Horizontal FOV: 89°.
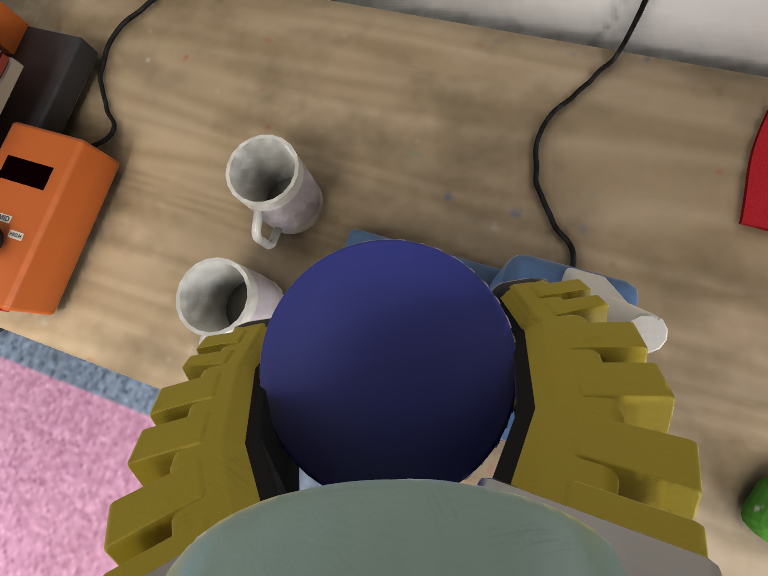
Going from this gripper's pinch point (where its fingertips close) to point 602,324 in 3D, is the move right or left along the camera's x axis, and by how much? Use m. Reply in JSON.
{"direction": "right", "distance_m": 0.045}

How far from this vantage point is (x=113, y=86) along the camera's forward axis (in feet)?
1.858

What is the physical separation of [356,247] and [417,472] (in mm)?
54

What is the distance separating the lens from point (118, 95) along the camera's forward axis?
1.845ft

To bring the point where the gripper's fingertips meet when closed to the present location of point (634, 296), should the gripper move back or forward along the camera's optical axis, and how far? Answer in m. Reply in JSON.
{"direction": "forward", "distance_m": 0.184}

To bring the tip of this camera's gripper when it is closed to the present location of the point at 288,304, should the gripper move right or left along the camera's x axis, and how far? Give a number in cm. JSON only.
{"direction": "left", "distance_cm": 2.7}

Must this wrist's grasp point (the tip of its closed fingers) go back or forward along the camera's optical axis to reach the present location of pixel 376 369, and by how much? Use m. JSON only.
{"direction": "back", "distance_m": 0.026}

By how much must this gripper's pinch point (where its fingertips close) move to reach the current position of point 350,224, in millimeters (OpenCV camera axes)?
(-45, -100, 369)

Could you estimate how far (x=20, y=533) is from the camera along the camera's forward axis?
4.382ft

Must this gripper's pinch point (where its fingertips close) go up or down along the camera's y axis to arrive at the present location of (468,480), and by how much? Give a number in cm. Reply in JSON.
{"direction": "down", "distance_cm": 18.6}

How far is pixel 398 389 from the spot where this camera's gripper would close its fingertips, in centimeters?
2.8

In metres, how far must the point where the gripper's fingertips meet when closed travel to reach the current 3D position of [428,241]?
0.365

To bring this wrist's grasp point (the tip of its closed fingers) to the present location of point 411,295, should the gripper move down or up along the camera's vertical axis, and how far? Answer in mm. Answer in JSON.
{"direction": "up", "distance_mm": 19}

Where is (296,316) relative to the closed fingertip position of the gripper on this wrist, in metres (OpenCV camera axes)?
(-0.024, -0.014, -0.021)

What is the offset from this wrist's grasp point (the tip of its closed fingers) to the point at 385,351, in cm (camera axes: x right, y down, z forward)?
(-0.3, -0.6, -2.5)

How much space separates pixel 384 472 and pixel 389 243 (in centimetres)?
5.3

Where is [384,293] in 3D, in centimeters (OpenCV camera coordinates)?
(0.0, 0.1, 9.4)

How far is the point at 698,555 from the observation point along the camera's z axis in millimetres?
44

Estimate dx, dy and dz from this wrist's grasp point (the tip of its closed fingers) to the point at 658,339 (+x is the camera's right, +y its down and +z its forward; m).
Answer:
(0.126, 0.003, 0.066)

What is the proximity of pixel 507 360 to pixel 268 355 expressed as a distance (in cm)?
5.6
